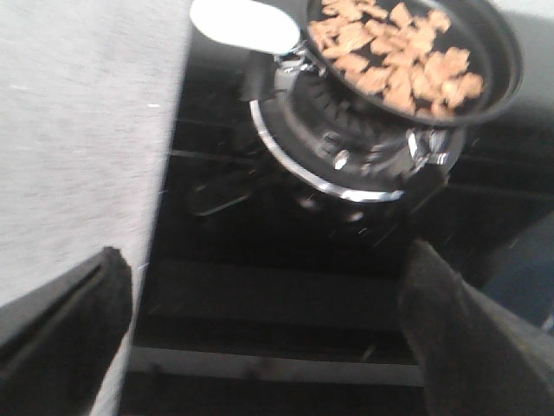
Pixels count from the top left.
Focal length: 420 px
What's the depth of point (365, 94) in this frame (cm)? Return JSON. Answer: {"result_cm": 25.4}
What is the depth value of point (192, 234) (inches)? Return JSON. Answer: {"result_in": 11.3}
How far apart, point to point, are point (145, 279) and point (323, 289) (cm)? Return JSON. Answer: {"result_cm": 11.6}
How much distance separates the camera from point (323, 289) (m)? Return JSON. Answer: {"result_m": 0.287}
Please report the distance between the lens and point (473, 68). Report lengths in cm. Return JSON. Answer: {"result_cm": 33.0}
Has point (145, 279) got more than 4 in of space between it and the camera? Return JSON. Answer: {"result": true}
